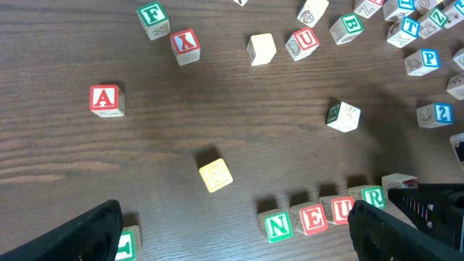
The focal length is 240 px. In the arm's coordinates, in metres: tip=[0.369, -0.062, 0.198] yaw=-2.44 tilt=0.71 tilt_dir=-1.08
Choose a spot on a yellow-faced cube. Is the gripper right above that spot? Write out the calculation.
Yellow-faced cube: at (216, 176)
Spot straight below the gripper: (202, 196)
Offset right in the picture ≈ 0.012 m
Offset up in the picture ≈ 0.024 m
Picture right, in the arm's axes = (cos(yaw), sin(yaw)) = (cos(-2.44), sin(-2.44)) = (-0.764, -0.645)
Picture up, in the arm's axes = (-sin(yaw), cos(yaw)) = (0.645, -0.764)
Move = offset right · picture right + offset up · picture up = 0.012 · (-0.764, -0.645) + 0.024 · (0.645, -0.764) = (0.006, -0.026) m
New position = tip + move = (0.369, -0.062) + (0.006, -0.026) = (0.375, -0.088) m
Distance to move = √(0.006² + (-0.026)²) = 0.027 m
Lined up (within 0.02 m)? 0.027 ≥ 0.02, so no
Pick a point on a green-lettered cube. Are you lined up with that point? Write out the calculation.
Green-lettered cube: at (152, 13)
Spot straight below the gripper: (202, 196)
Offset right in the picture ≈ -0.076 m
Offset up in the picture ≈ 0.225 m
Picture right, in the arm's axes = (cos(yaw), sin(yaw)) = (cos(-2.44), sin(-2.44)) = (-0.764, -0.645)
Picture up, in the arm's axes = (-sin(yaw), cos(yaw)) = (0.645, -0.764)
Move = offset right · picture right + offset up · picture up = -0.076 · (-0.764, -0.645) + 0.225 · (0.645, -0.764) = (0.203, -0.123) m
New position = tip + move = (0.369, -0.062) + (0.203, -0.123) = (0.572, -0.185) m
Distance to move = √(0.203² + (-0.123)²) = 0.237 m
Lined up (within 0.02 m)? 0.237 ≥ 0.02, so no
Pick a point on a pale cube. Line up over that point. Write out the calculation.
Pale cube: at (345, 113)
Spot straight below the gripper: (202, 196)
Offset right in the picture ≈ 0.183 m
Offset up in the picture ≈ 0.110 m
Picture right, in the arm's axes = (cos(yaw), sin(yaw)) = (cos(-2.44), sin(-2.44)) = (-0.764, -0.645)
Picture up, in the arm's axes = (-sin(yaw), cos(yaw)) = (0.645, -0.764)
Move = offset right · picture right + offset up · picture up = 0.183 · (-0.764, -0.645) + 0.110 · (0.645, -0.764) = (-0.069, -0.202) m
New position = tip + move = (0.369, -0.062) + (-0.069, -0.202) = (0.300, -0.264) m
Distance to move = √((-0.069)² + (-0.202)²) = 0.213 m
Lined up before the move (within 0.02 m)? 0.213 ≥ 0.02, so no
